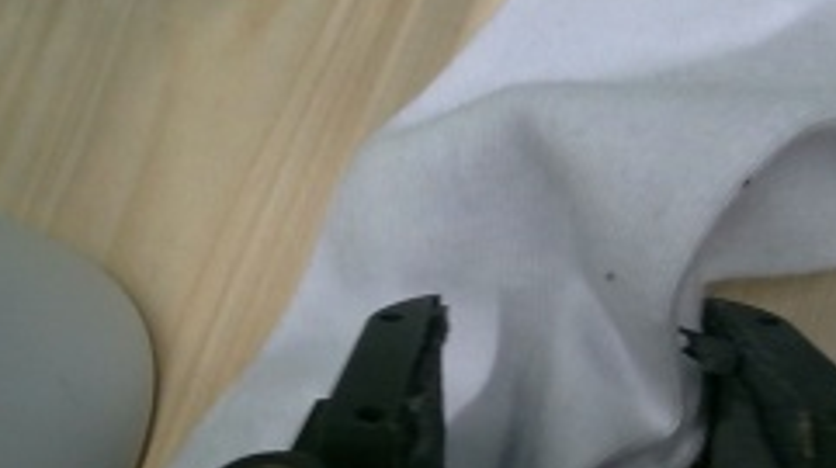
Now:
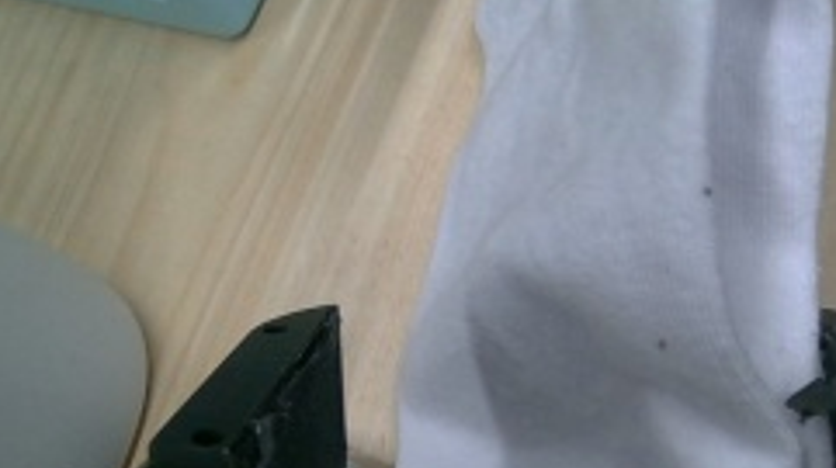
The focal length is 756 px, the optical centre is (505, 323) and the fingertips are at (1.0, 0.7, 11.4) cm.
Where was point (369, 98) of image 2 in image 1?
[417, 50]
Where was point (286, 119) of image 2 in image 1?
[316, 74]
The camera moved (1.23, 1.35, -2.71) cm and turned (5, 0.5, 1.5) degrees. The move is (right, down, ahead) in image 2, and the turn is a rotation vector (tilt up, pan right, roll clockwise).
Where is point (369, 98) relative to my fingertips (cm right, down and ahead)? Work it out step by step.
In image 1: (417, 50)
Lens distortion: small
With the camera's turn undone = (417, 50) rotated by (-5, -0.5, -1.5) degrees = (407, 125)
Disparity in x = 407 - 369 = 38 px
Pixels from centre = 407 - 505 = -98 px
Depth = (focal length × move right - pixels from centre × move ahead) / disparity = (756 × 1.23 - (-98) × (-2.71)) / 38 = (929.88 - 265.58) / 38 = 664.3 / 38 = 17.5 cm
Right of the camera = (x - centre x) × depth / focal length = (369 - 505) × 17.5 / 756 = -3.1 cm
Down from the camera = (y - centre y) × depth / focal length = (98 - 323) × 17.5 / 756 = -5.2 cm
Offset = (right, down, depth) - fingertips = (-3.1, -5.2, 17.5) - (1.0, 0.7, 11.4) = (-4.1, -5.9, 6.1) cm
Between the fingers? no
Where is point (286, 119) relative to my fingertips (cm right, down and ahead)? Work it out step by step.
In image 1: (316, 74)
Lens distortion: small
With the camera's turn undone = (316, 74) rotated by (-5, -0.5, -1.5) degrees = (308, 150)
Disparity in y = 150 - 119 = 31 px
Pixels from centre = 150 - 323 = -173 px
Depth = (focal length × move down - pixels from centre × move ahead) / disparity = (756 × 1.35 - (-173) × (-2.71)) / 31 = (1020.6 - 468.83) / 31 = 551.77 / 31 = 17.8 cm
Right of the camera = (x - centre x) × depth / focal length = (286 - 505) × 17.8 / 756 = -5.2 cm
Down from the camera = (y - centre y) × depth / focal length = (119 - 323) × 17.8 / 756 = -4.8 cm
Offset = (right, down, depth) - fingertips = (-5.2, -4.8, 17.8) - (1.0, 0.7, 11.4) = (-6.2, -5.5, 6.4) cm
Between the fingers? no
